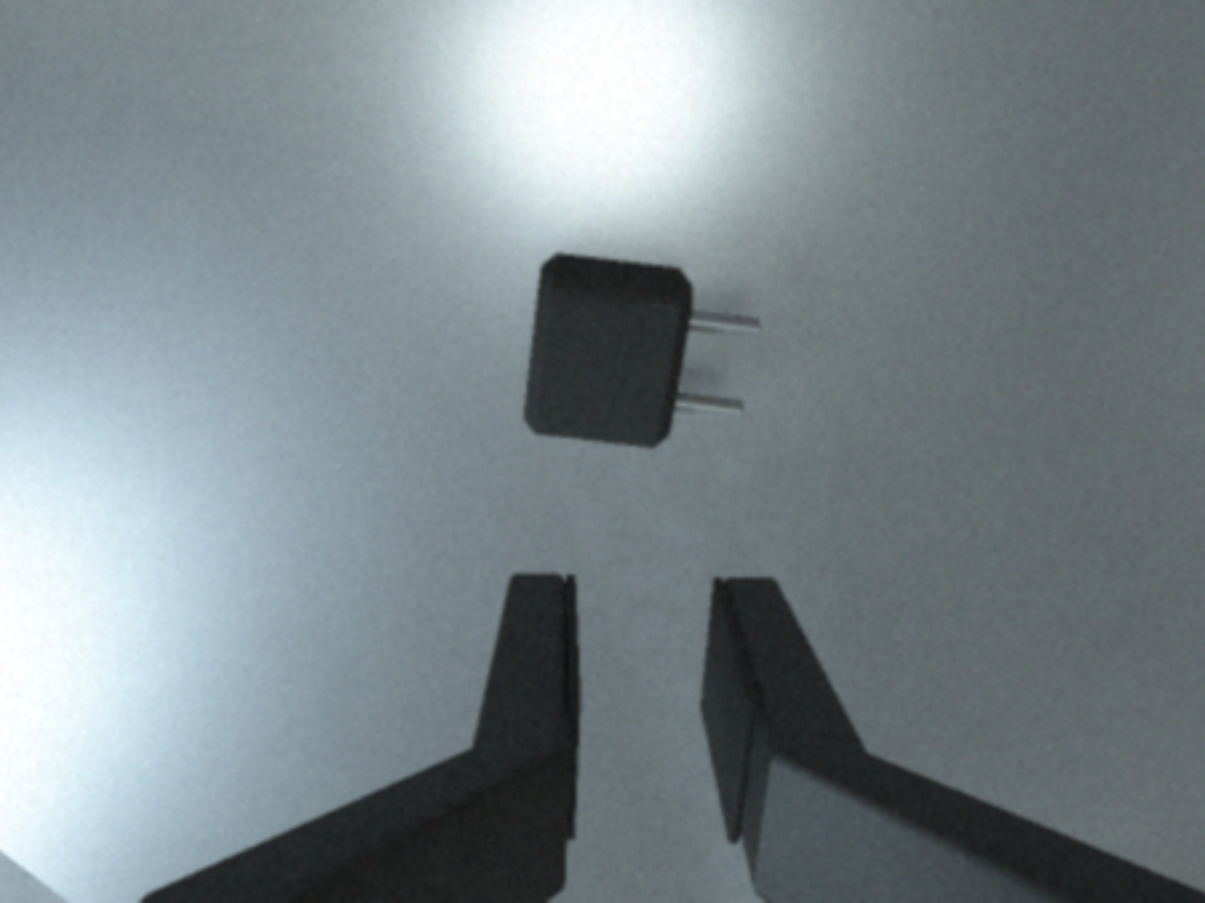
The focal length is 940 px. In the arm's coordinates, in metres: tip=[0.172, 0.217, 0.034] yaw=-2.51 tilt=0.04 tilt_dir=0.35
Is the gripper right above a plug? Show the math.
Plug: pixel (618, 351)
Spot straight below the gripper: (615, 318)
Offset right in the image ≈ 0.001 m
Offset up in the image ≈ -0.007 m
Image right, in the arm's axes = (cos(yaw), sin(yaw)) = (cos(-2.51), sin(-2.51)) = (-0.807, -0.590)
Image up, in the arm's axes = (-sin(yaw), cos(yaw)) = (0.590, -0.807)
Move = offset right × image right + offset up × image up = 0.001 × (-0.807, -0.590) + (-0.007) × (0.590, -0.807) = (-0.005, 0.005) m
Target = tip + move = (0.172, 0.217) + (-0.005, 0.005) = (0.167, 0.222) m
Distance to move = √((-0.005)² + 0.005²) = 0.007 m
Lined up (within 0.02 m)? 0.007 < 0.02, so yes
